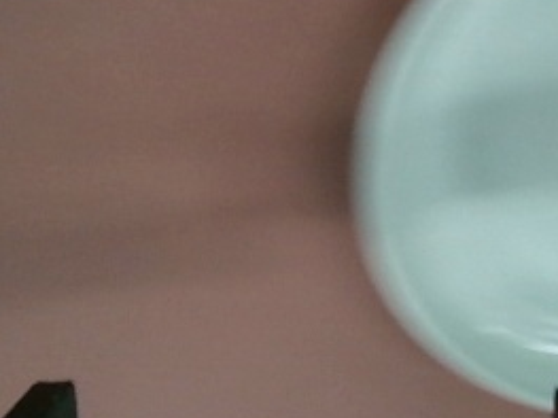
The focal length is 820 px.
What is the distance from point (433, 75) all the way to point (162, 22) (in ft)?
0.271

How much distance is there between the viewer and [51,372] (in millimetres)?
322

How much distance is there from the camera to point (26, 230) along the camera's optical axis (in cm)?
28.9

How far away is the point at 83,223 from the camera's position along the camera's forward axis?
0.286m

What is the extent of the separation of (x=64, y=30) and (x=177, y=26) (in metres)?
0.034

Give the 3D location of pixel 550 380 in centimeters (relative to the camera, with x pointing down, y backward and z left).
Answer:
(6.0, -28.8, -9.6)

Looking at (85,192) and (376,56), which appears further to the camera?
(85,192)

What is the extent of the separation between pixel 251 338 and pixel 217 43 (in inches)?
4.48

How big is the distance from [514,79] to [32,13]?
146 mm

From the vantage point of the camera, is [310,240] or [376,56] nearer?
[376,56]

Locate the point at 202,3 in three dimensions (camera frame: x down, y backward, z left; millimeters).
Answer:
(-61, -242, 22)

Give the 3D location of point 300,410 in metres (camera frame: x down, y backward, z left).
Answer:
(0.076, -0.326, -0.009)

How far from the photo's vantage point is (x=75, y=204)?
282 mm

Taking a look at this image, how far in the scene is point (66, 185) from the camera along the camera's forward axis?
278 mm

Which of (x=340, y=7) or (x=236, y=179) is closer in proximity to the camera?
(x=340, y=7)

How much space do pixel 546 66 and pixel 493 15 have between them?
0.025 metres

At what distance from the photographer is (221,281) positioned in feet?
0.969

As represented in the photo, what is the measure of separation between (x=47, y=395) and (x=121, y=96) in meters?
0.128

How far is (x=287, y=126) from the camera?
10.29 inches

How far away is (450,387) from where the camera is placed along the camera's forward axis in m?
0.316

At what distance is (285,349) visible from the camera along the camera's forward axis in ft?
1.019
